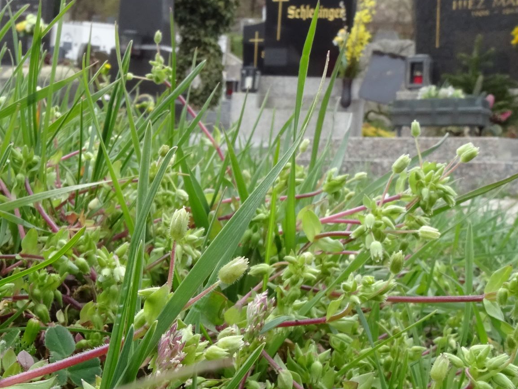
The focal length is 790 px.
Operator: What's the range from the camera to the grave planter @ (441, 112)?
Robot: 4.18 metres.
Operator: If you measured the grave planter @ (441, 112) with a tape, what would you get along its longest side?
Robot: 0.53 metres.
